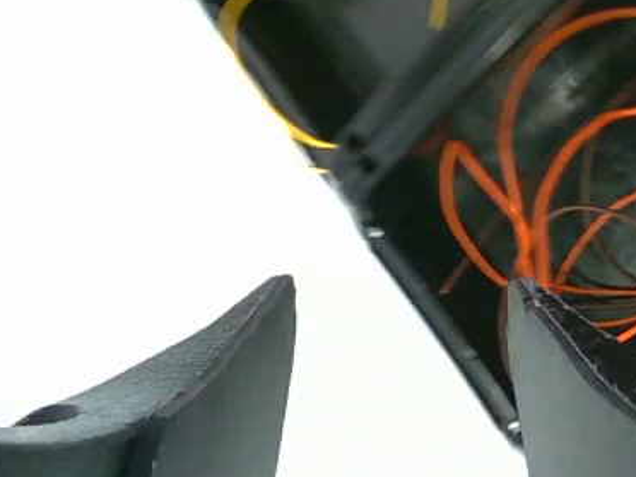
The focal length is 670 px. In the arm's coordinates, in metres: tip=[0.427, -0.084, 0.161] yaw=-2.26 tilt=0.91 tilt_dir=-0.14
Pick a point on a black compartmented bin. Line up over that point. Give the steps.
Black compartmented bin: pixel (342, 50)
Spot straight below the gripper: (596, 213)
Error right in the image ≈ -0.121 m
Error up in the image ≈ 0.068 m
Image right, in the arm's axes = (cos(yaw), sin(yaw)) = (cos(-2.26), sin(-2.26)) = (-0.636, -0.772)
Image up, in the arm's axes = (-sin(yaw), cos(yaw)) = (0.772, -0.636)
Move = error right * image right + error up * image up = -0.121 * (-0.636, -0.772) + 0.068 * (0.772, -0.636) = (0.129, 0.050) m
Target = tip + move = (0.427, -0.084) + (0.129, 0.050) = (0.556, -0.034) m
Distance to move = sqrt(0.129^2 + 0.050^2) = 0.138 m
Already lined up (within 0.02 m)? 0.138 >= 0.02, so no
